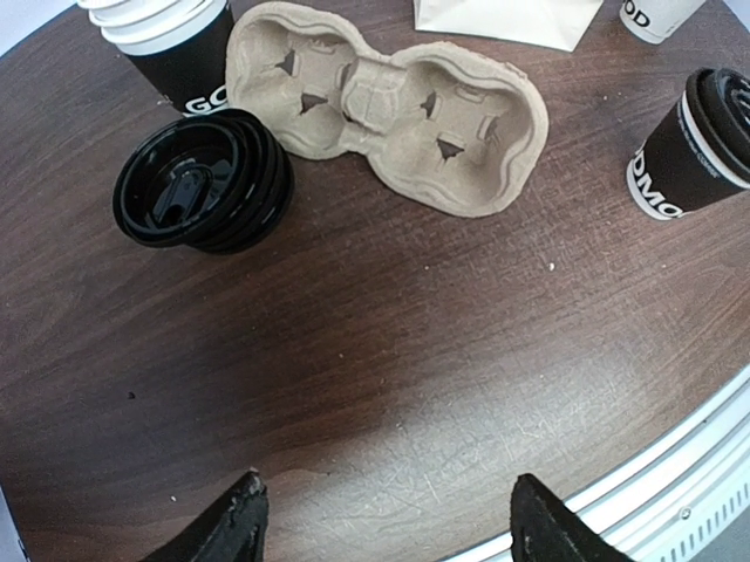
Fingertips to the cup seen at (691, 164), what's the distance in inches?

10.1 inches

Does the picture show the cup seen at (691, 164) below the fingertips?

no

